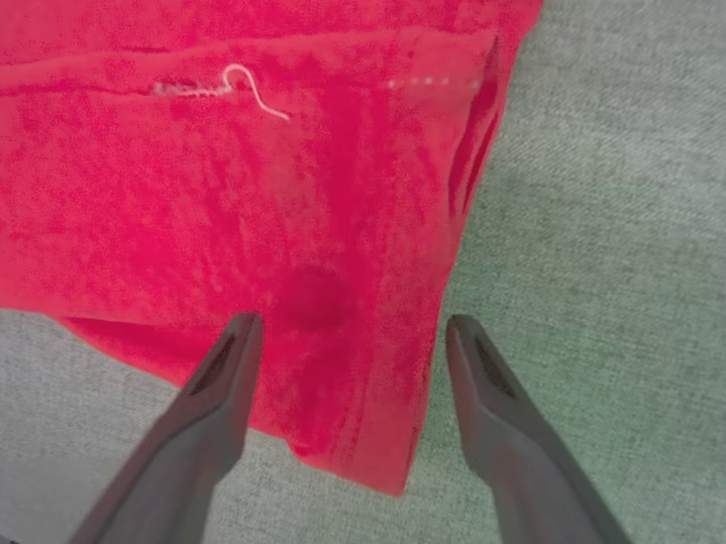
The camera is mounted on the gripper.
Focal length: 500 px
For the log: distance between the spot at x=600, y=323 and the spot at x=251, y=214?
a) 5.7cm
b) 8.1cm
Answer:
b
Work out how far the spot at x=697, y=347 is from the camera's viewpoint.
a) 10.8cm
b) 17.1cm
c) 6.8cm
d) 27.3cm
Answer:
a
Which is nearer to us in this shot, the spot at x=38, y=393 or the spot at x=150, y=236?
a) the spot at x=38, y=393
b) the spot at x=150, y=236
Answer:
b
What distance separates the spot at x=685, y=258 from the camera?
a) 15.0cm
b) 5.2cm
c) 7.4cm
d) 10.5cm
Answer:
d
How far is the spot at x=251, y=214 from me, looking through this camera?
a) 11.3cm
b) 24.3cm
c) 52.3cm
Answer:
a
